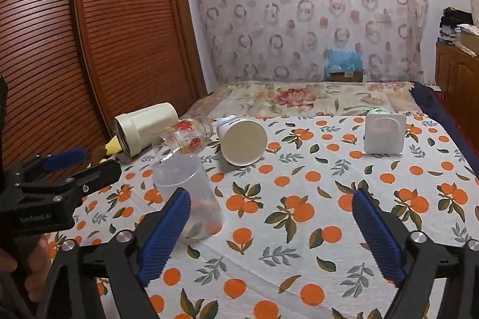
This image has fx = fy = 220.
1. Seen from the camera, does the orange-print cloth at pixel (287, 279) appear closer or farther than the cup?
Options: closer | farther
closer
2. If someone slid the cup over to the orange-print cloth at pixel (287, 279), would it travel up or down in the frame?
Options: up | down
down
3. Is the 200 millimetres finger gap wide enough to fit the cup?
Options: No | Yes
Yes
